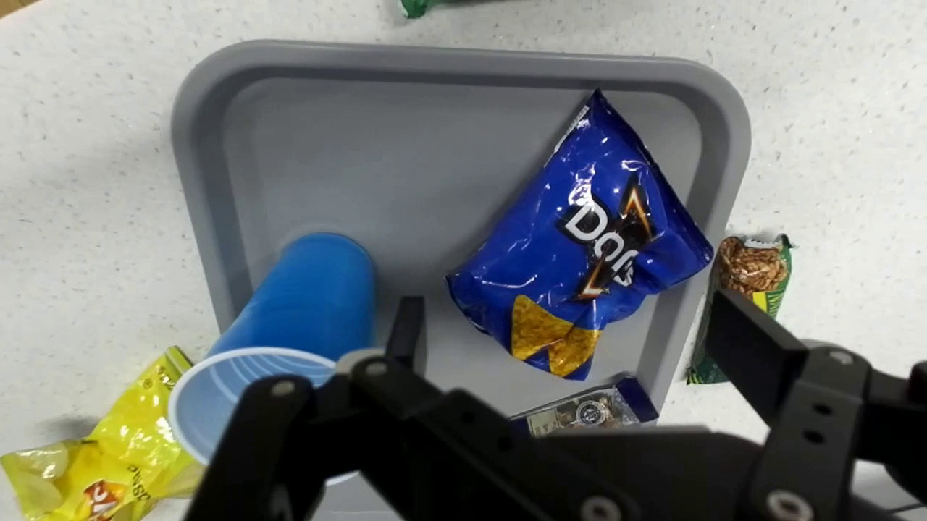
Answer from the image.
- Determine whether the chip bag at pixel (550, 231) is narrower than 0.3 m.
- yep
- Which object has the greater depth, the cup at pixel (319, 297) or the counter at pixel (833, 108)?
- the counter
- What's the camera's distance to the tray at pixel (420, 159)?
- approximately 0.30 m
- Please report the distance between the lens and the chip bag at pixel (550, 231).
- approximately 0.28 m
